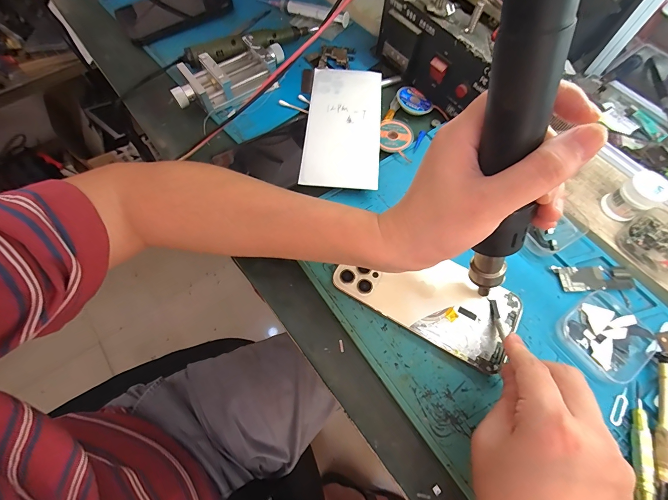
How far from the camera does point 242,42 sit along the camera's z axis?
38.2 centimetres

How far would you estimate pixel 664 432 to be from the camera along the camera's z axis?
9.28 inches

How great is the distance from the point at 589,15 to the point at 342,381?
1.566ft

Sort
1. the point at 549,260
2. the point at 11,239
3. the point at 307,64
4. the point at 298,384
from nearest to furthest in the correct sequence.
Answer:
the point at 11,239 → the point at 549,260 → the point at 307,64 → the point at 298,384

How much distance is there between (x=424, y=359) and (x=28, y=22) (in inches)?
43.83

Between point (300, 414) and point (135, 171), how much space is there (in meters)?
0.37

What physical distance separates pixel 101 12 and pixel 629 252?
0.79 metres

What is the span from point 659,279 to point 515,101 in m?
0.29

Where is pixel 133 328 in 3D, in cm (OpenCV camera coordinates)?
(-63.8, 25.1, 98.8)

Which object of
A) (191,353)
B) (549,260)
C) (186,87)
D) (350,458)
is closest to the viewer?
(549,260)

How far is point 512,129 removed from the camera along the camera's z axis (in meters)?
0.16

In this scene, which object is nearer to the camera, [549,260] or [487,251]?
[487,251]

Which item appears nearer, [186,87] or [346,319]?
[346,319]

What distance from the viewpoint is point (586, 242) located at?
0.31 m

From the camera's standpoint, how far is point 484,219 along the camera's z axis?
17.4 cm

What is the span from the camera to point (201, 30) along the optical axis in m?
0.42

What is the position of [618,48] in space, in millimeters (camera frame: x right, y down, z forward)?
(336, -238, 366)

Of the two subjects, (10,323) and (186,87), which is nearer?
(10,323)

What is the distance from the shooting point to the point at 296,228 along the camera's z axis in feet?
0.72

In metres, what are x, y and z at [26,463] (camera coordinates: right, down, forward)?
(-0.213, 0.148, 0.215)

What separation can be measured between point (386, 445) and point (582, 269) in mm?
242

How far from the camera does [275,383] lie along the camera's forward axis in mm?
433

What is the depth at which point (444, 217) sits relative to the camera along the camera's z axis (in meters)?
0.18
